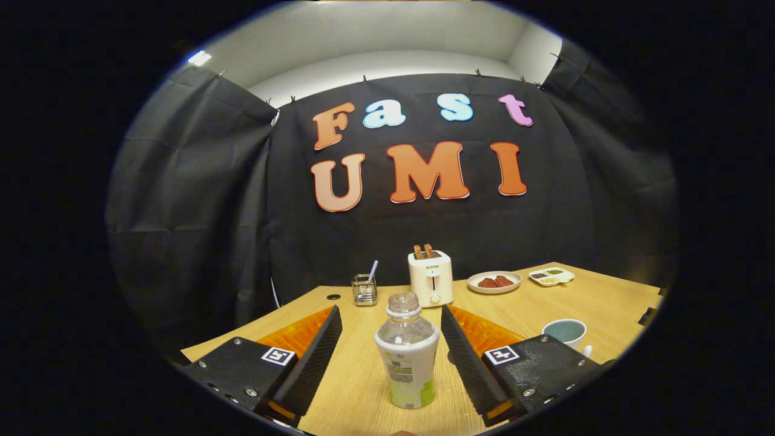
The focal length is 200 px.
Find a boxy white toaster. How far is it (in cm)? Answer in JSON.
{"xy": [428, 270], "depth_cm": 47.8}
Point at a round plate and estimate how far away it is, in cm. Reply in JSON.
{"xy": [491, 274], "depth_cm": 59.5}
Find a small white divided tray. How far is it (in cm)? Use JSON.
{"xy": [558, 276], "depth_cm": 44.9}
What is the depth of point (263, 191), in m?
0.879
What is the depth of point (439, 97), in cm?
83.7
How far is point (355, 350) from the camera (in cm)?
28.7
